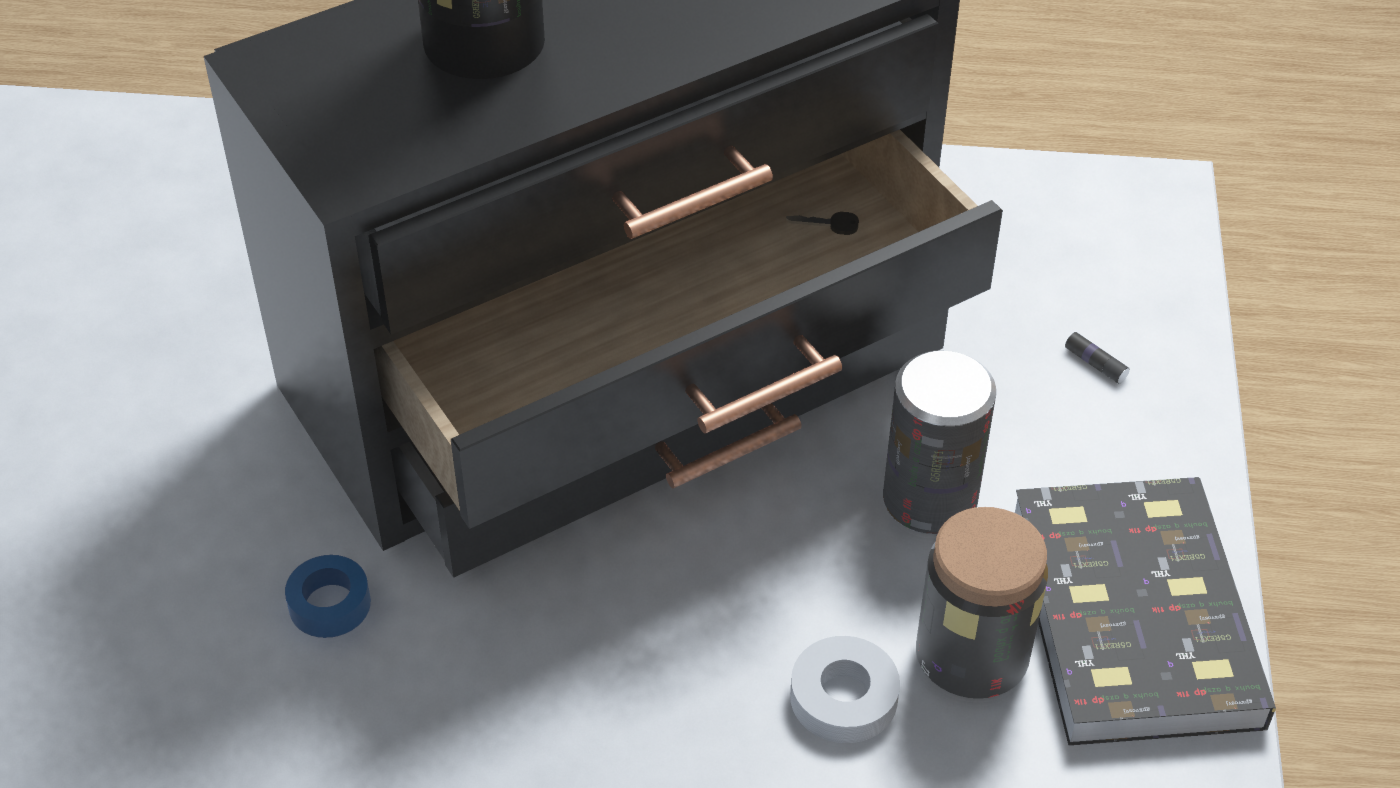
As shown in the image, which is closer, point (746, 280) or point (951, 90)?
point (746, 280)

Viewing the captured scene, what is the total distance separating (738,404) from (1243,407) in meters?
1.503

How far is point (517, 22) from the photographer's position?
48.51 inches

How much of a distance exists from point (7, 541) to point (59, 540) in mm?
35

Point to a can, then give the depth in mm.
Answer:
[937, 439], 1325 mm

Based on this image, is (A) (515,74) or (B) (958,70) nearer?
(A) (515,74)

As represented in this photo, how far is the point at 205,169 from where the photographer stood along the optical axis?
5.411ft

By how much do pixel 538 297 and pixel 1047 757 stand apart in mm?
454

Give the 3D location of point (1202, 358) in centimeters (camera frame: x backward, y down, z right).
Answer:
(-151.5, -2.6, 37.3)

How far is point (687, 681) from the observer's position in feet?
4.338

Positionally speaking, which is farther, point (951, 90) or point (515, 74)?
point (951, 90)

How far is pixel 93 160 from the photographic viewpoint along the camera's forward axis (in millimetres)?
1656

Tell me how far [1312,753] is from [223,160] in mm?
1367

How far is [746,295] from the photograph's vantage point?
4.574 ft

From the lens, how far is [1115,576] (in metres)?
1.347

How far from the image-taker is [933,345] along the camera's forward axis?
1.485 meters

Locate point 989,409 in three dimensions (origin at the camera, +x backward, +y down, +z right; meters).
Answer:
(-1.323, 0.010, 0.188)

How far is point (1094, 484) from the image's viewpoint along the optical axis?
1400 mm
